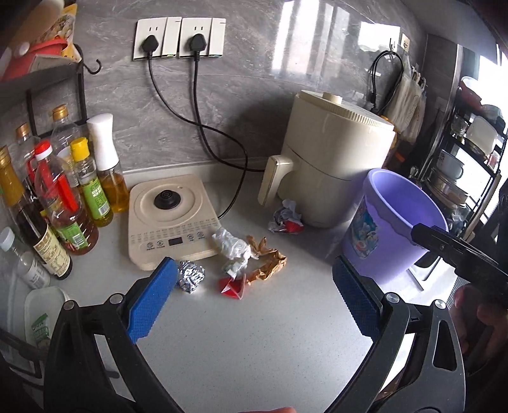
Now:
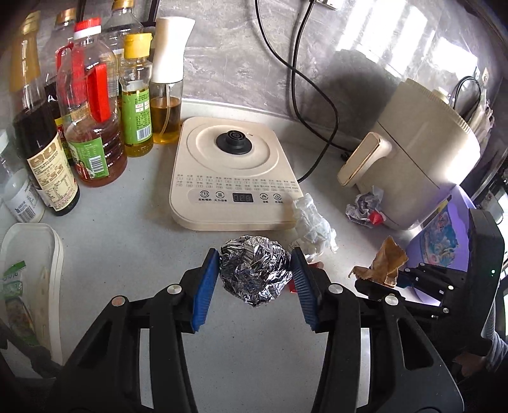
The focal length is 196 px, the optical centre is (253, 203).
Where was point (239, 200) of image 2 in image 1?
[173, 244]
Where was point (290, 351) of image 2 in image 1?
[229, 342]
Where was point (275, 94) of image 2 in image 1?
[193, 147]
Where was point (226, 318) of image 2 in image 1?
[179, 323]
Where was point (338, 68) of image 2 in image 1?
[239, 106]
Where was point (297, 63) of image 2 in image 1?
[200, 116]
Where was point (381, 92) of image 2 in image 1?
[286, 109]
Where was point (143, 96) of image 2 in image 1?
[95, 184]
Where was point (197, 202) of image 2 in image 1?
[146, 252]
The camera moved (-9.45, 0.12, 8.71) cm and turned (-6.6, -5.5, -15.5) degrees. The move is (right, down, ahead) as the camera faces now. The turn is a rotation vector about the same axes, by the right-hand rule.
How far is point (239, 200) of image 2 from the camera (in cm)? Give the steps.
Match in image 1: (173, 244)
Lens distortion: too large to triangulate
Estimated depth ≈ 22.6 cm
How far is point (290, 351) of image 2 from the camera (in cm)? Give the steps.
Match in image 1: (229, 342)
Lens distortion: too large to triangulate
Estimated depth ≈ 15.4 cm
